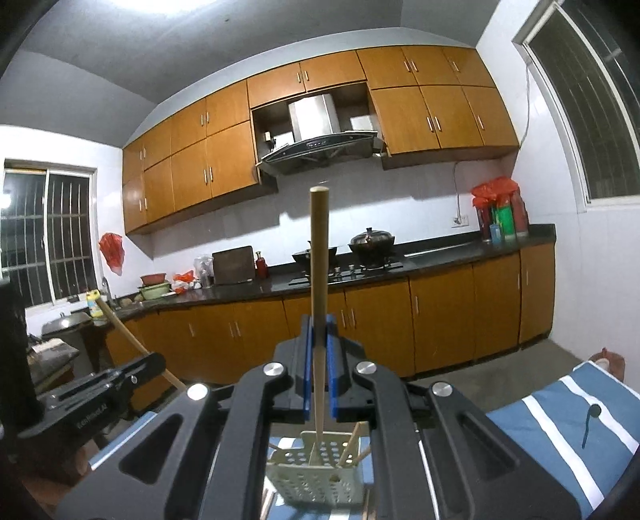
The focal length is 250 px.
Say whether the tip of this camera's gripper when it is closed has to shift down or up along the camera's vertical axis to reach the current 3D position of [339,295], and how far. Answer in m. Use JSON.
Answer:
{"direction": "down", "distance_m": 0.169}

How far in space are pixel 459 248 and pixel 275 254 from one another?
1.491 meters

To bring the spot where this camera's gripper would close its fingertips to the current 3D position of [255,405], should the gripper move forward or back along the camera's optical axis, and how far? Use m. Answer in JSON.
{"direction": "back", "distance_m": 0.070}

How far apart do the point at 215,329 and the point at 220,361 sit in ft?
0.885

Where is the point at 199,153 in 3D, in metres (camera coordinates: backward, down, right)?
(-1.719, -0.883, -0.982)

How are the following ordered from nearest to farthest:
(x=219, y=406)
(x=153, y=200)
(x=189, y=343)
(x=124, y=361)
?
(x=219, y=406) < (x=124, y=361) < (x=189, y=343) < (x=153, y=200)

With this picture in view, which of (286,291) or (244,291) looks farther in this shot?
(244,291)

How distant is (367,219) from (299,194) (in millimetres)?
609

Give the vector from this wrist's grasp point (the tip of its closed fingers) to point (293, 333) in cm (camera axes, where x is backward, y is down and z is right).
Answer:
(-138.0, 42.3, -15.8)

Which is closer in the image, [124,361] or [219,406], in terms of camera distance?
[219,406]

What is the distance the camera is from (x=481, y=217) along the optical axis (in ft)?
5.451

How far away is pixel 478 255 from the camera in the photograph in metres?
1.272

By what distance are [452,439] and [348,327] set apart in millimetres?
1461

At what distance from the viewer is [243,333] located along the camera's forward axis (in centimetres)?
157.5

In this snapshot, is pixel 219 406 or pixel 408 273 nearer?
pixel 219 406

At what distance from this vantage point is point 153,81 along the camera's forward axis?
4.718 feet

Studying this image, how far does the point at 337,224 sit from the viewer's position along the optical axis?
197.3 centimetres

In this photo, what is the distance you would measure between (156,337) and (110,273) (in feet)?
2.798

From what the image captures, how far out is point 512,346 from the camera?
49.80 inches

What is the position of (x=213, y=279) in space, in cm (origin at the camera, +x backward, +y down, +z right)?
(-216.6, 17.4, -99.4)

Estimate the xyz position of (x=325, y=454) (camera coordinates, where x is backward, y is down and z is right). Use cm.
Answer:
(-25.9, 26.5, 0.9)

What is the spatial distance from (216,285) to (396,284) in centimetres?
159.3

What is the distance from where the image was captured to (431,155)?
5.117 ft

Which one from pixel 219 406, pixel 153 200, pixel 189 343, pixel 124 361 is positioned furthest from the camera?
pixel 153 200

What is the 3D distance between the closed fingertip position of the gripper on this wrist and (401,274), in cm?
132.4

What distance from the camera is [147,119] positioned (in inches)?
73.10

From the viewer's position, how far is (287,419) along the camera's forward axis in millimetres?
63
